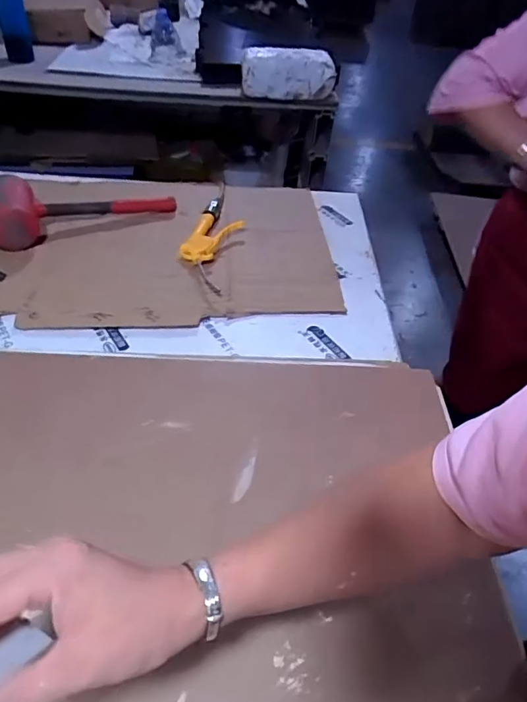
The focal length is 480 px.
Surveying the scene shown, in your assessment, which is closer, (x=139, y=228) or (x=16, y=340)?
(x=16, y=340)

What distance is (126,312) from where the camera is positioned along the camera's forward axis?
2.280ft

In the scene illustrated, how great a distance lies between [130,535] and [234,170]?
1.89m

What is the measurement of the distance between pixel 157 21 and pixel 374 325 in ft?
4.98

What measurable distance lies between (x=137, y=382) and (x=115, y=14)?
187.3 centimetres

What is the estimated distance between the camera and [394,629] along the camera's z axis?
40.0 centimetres

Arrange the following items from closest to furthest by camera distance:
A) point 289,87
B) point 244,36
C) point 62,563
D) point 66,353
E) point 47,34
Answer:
point 62,563
point 66,353
point 289,87
point 47,34
point 244,36

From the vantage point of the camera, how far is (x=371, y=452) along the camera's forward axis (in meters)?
0.54

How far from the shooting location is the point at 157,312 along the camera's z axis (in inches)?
27.71

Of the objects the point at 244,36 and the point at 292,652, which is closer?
the point at 292,652

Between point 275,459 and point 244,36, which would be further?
point 244,36

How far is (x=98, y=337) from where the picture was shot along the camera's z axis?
26.23 inches

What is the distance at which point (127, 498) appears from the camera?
1.574ft

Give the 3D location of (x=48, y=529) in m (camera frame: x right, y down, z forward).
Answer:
(-0.200, 0.165, 0.449)

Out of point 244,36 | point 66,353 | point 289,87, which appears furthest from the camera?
point 244,36

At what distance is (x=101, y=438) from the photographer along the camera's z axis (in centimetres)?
51.7

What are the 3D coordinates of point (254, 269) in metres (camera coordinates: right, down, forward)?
(-0.015, -0.135, 0.804)

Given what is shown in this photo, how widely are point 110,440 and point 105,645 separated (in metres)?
0.28

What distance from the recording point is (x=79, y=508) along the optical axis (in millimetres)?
468

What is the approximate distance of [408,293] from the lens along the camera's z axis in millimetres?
2508

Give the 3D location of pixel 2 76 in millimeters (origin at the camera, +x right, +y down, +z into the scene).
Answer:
(-769, -809, 1424)

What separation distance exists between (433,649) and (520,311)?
2.228 feet

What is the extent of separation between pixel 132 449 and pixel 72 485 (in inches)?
2.62
